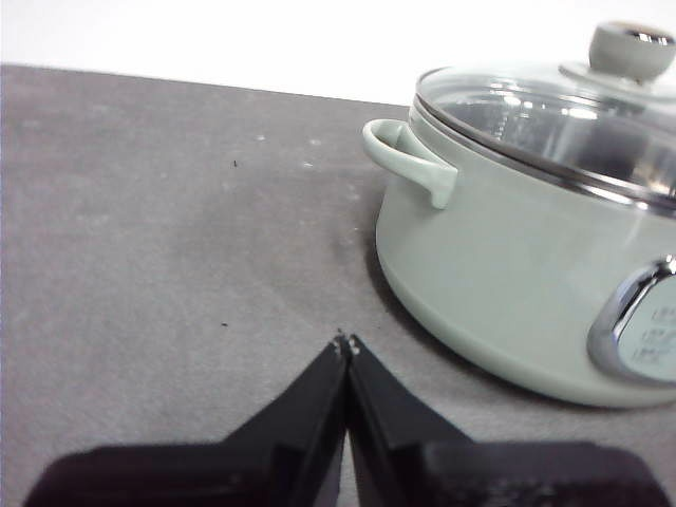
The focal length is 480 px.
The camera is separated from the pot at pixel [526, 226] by 0.232 metres.
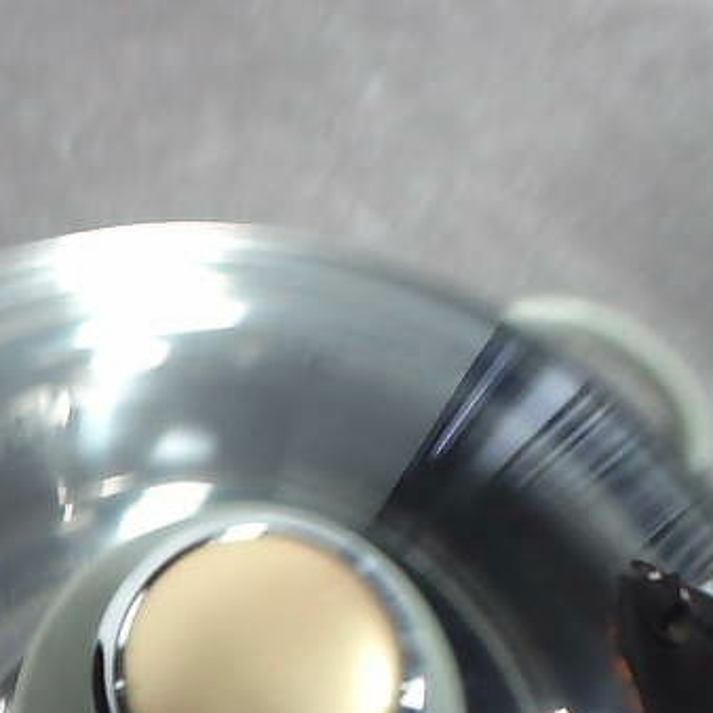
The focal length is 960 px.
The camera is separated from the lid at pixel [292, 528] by 0.149 metres.
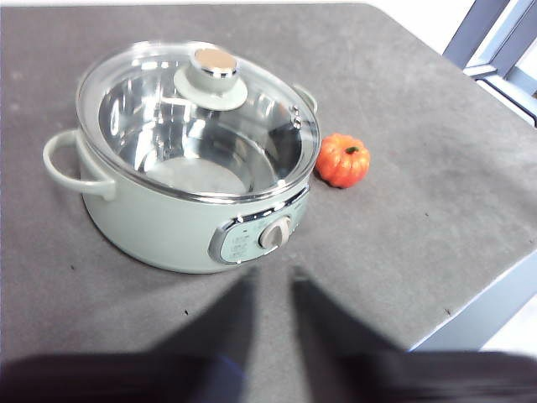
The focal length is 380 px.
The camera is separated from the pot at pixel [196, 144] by 0.511 metres.
